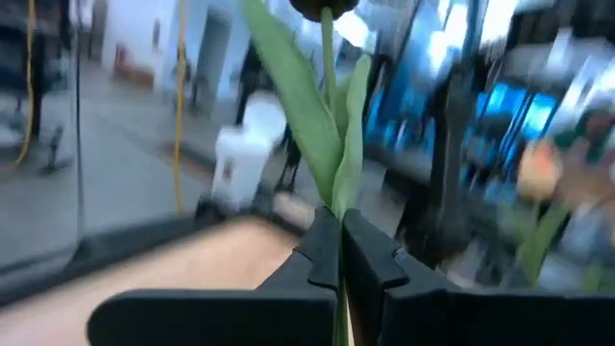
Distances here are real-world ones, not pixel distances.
[INFO] Euclidean the spot at pixel <229, 177>–the spot at pixel <155, 248>: 2.12 meters
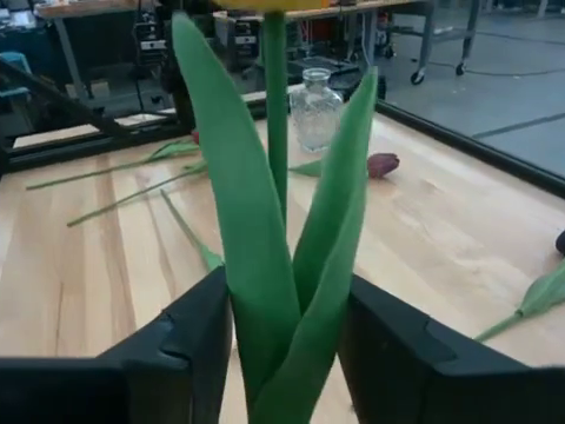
[INFO] Euclidean the spot at pixel <118, 363>–the spot at pixel <117, 50>: 3.38 meters
